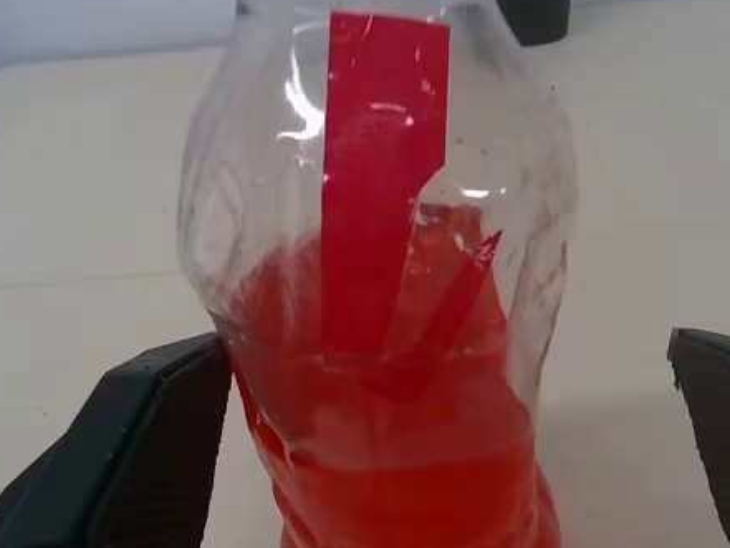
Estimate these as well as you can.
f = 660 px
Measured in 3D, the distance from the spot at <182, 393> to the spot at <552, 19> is forty-six centimetres.
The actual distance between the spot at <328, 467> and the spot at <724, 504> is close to five centimetres.
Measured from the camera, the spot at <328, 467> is nine centimetres away.
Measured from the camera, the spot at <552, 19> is forty-six centimetres away.
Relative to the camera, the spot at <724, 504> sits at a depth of eight centimetres.
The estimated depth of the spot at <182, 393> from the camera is eight centimetres.
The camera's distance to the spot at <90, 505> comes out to six centimetres.
